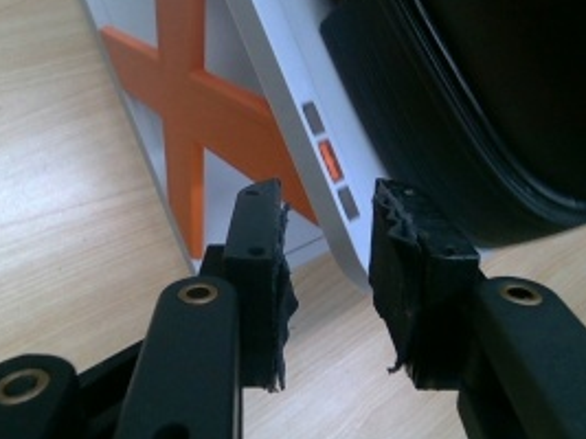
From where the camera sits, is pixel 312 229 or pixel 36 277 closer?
pixel 36 277

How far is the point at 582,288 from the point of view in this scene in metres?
0.453

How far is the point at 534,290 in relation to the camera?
74 millimetres

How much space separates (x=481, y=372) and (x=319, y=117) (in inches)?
3.52

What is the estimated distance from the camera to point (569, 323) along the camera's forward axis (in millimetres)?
67

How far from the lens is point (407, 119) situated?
0.444ft

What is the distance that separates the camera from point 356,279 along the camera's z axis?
0.474 ft

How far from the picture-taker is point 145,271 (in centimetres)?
27.8

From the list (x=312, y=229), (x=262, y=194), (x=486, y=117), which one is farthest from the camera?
(x=312, y=229)

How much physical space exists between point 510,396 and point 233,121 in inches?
5.52

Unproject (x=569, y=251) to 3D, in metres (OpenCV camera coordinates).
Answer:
(0.259, 0.030, 0.452)

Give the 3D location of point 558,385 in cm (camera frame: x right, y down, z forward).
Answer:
(3.1, 1.9, 5.6)

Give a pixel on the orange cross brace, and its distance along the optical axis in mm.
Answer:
[189,91], 197 mm

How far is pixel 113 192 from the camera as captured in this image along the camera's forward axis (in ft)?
0.906

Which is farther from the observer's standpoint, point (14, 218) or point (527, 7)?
point (14, 218)

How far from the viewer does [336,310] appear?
33.2cm

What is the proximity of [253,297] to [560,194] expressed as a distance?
89 mm

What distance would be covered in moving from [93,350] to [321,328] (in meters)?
0.145
